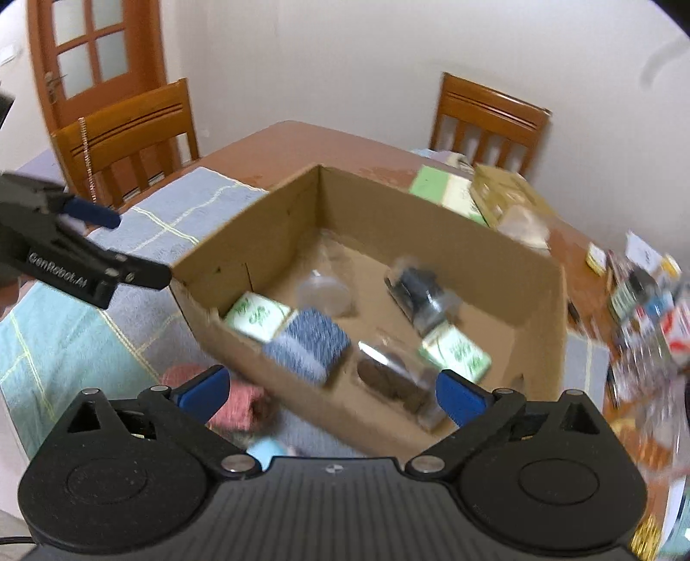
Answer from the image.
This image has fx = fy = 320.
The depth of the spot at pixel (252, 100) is 1.340 m.
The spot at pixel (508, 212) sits 0.373 m from the camera.
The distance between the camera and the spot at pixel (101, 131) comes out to 0.552 m.
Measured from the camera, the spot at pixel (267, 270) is 0.340 m away.
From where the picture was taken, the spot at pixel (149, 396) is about 0.078 m away.
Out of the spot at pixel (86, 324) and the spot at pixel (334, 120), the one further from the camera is the spot at pixel (334, 120).
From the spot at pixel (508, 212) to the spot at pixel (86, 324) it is 0.554 m.
